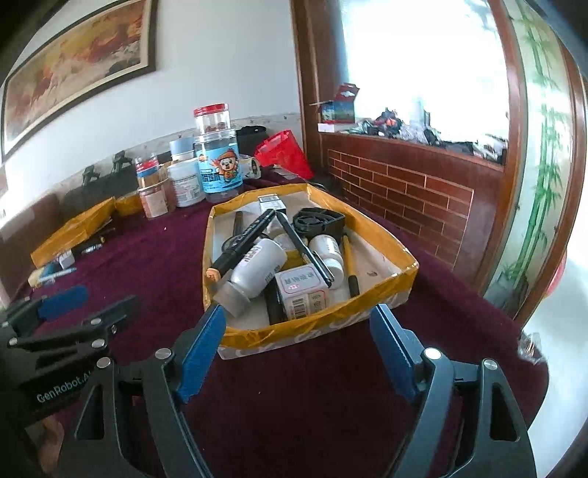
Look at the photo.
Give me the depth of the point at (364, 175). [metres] ~1.037 metres.
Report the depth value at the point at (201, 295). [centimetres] ~23.5 centimetres.
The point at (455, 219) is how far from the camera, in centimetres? ~67.5 centimetres.
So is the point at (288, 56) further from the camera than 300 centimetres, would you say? No.
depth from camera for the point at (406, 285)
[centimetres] ~18.4 centimetres.
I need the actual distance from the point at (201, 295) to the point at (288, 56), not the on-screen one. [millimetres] ~2035 millimetres.
